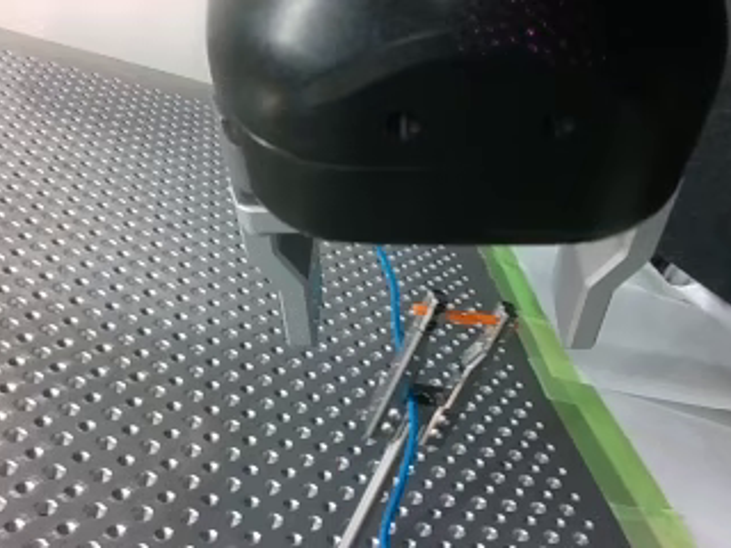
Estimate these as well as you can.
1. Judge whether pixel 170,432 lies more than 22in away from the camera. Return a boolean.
False
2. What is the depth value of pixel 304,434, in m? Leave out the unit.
0.39
